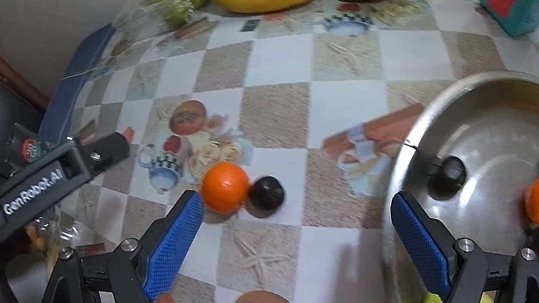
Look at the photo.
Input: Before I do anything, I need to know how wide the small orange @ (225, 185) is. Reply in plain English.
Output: The breadth of the small orange @ (225, 185) is about 3.4 cm.
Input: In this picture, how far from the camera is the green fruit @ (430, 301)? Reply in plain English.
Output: The z-distance from the camera to the green fruit @ (430, 301) is 11.3 cm.
